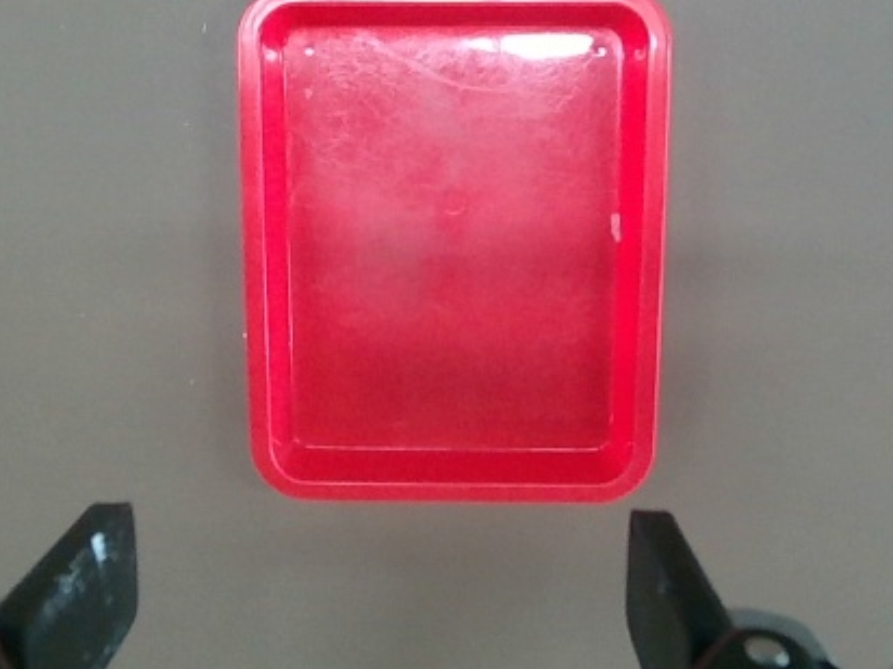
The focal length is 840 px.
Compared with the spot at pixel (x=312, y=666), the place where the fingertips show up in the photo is higher.
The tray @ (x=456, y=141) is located 0.40 m from the end effector's fingertips.
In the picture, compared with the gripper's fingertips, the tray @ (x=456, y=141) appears higher.
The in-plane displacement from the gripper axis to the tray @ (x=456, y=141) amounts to 0.02 m right and 0.07 m up.
